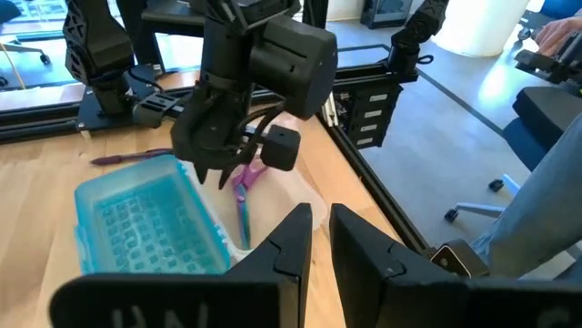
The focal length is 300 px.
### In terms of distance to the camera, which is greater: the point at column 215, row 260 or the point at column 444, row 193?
point at column 444, row 193

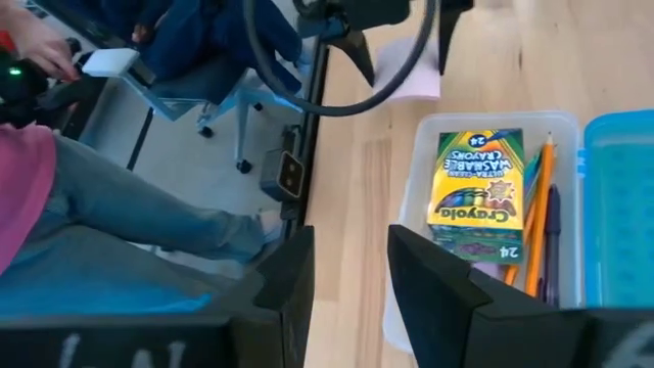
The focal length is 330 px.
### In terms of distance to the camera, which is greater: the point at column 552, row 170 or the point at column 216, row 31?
point at column 216, row 31

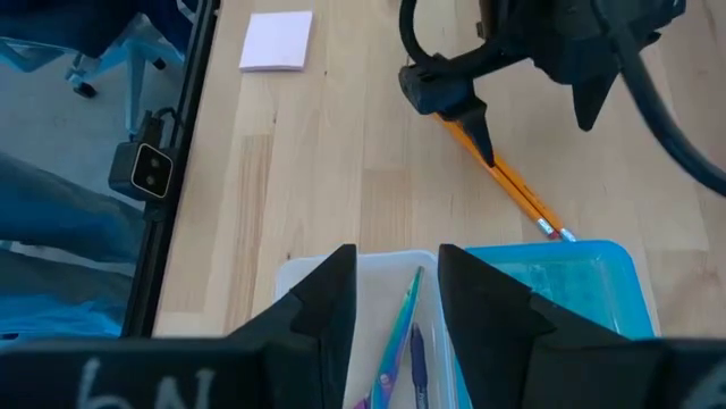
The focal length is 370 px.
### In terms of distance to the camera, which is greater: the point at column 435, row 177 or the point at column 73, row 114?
point at column 73, row 114

